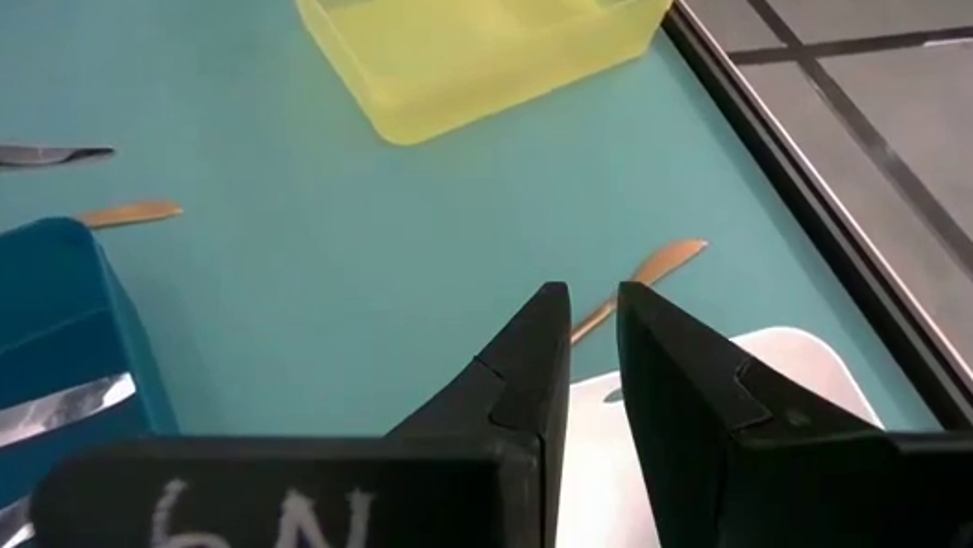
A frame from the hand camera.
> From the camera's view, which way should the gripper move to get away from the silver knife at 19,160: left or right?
right
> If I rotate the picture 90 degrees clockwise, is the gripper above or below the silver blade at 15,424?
below
